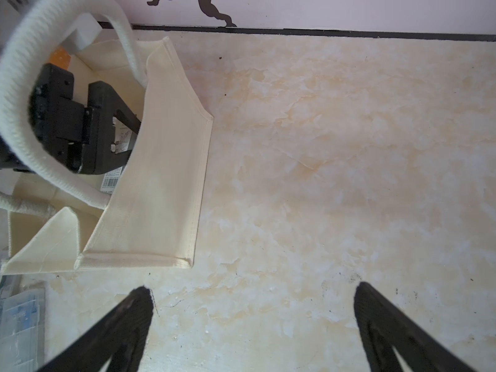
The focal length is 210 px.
left shift needed to align gripper with the looped handle at 50,17? Write 1 for yes and 0 for no.
Answer:
1
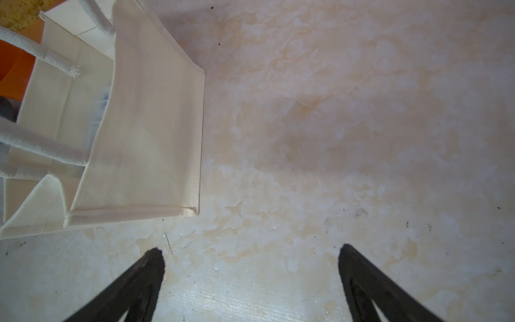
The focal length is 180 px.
left shift needed to align gripper with the cream canvas bag at 138,180? Write 1 for yes and 0 for no.
Answer:
1
